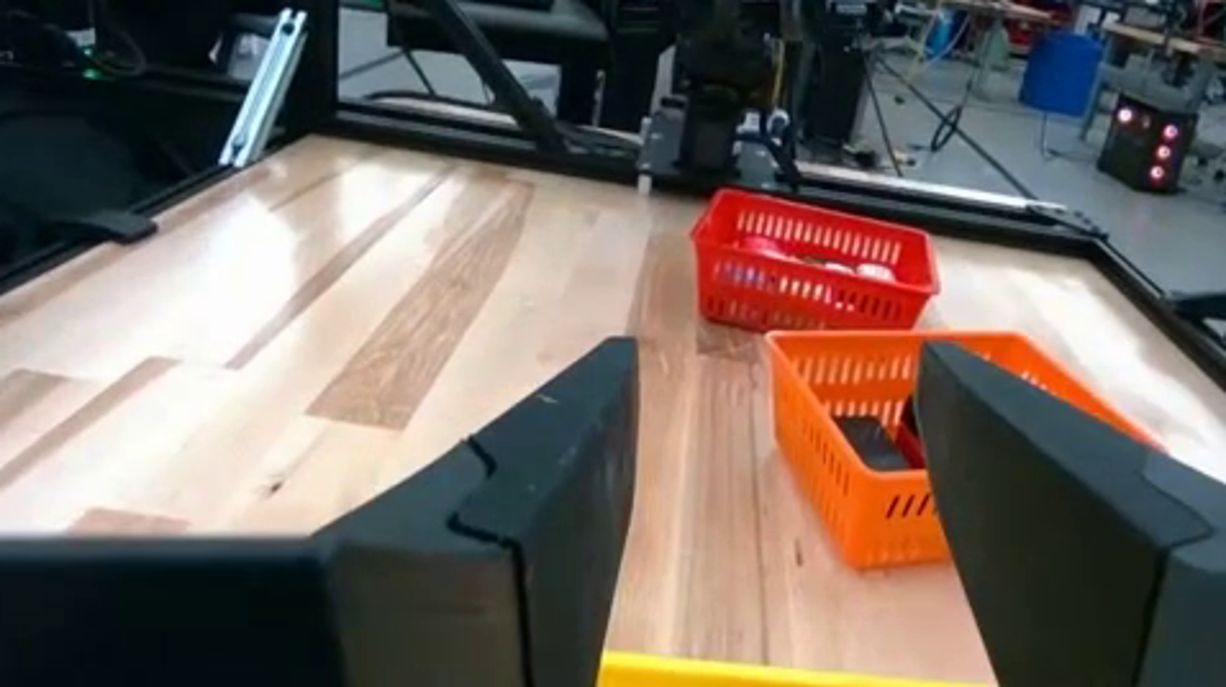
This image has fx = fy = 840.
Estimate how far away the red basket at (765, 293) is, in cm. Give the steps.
Actual size: about 14.2 cm
Opposite edges: (695, 249), (928, 300)
Size in pixels = sqrt((928 - 695)^2 + (300 - 249)^2) = 239 px
Depth = focal length * actual size / size in pixels = 840 * 14.2 / 239 = 49.9 cm
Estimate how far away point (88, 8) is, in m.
0.735
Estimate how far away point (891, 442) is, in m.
0.404
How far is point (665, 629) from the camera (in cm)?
30.3
